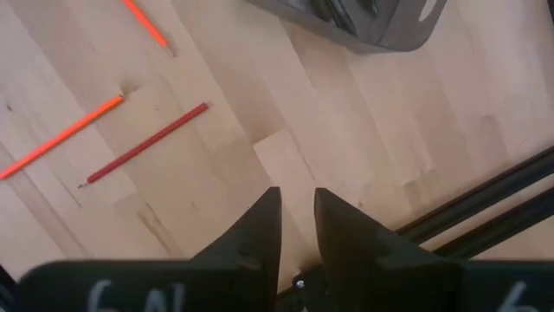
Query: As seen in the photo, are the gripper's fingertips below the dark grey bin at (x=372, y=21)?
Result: Yes.
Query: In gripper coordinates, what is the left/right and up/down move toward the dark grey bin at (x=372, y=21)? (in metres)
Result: Right 0.096 m, up 0.086 m.
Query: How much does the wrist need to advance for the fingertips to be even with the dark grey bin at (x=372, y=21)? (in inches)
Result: About 9.7 in.
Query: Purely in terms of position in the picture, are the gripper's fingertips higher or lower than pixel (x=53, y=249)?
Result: Higher.
